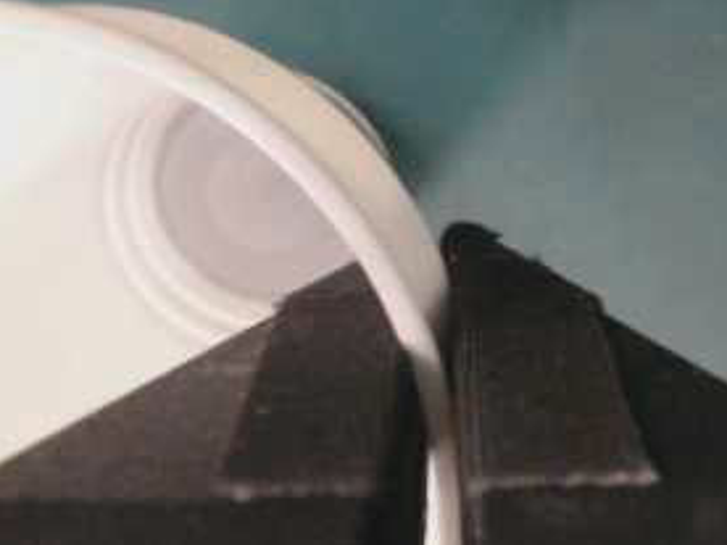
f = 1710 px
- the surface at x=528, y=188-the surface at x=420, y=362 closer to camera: surface at x=420, y=362
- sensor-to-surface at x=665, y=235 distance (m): 0.21
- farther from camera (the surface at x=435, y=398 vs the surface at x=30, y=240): surface at x=30, y=240
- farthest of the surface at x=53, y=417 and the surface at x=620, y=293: surface at x=620, y=293
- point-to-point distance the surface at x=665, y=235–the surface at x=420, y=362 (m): 0.09
